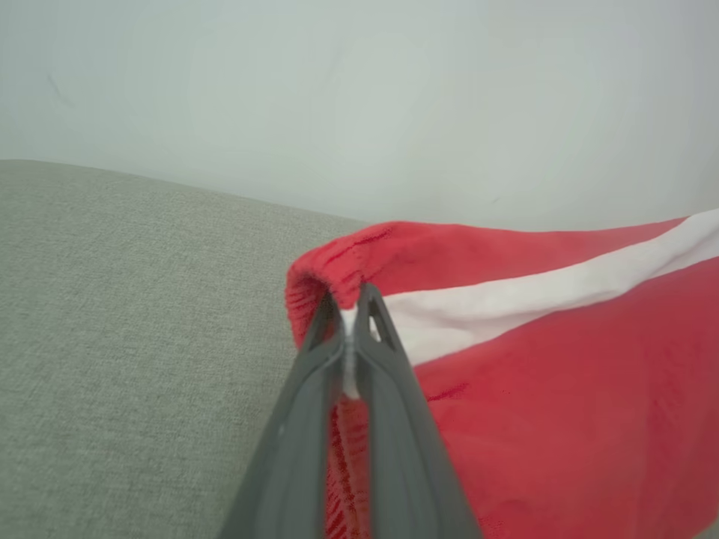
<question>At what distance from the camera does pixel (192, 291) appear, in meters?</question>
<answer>about 0.225 m</answer>
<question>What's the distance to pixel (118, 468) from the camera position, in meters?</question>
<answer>about 0.139 m</answer>
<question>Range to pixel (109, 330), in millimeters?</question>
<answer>about 187 mm</answer>
